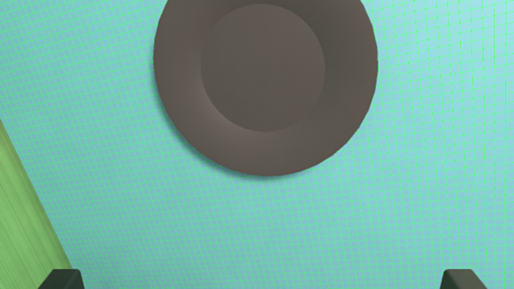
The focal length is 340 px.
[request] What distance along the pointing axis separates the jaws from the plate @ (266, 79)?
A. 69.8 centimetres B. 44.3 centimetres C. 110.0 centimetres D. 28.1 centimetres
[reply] D. 28.1 centimetres
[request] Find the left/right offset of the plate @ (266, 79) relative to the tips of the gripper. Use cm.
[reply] Right 0.6 centimetres
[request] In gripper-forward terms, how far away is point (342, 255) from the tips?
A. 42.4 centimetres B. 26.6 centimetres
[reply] B. 26.6 centimetres
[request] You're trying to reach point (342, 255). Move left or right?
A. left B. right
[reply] B. right
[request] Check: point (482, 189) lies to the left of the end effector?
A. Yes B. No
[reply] B. No
